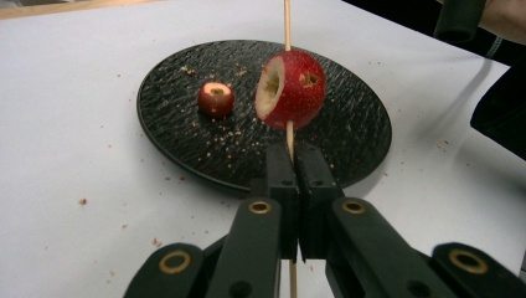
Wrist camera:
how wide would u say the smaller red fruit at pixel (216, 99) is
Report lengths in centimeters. 2.8 cm
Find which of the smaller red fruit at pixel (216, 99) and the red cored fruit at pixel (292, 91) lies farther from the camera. the smaller red fruit
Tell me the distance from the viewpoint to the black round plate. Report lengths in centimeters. 22.6 cm
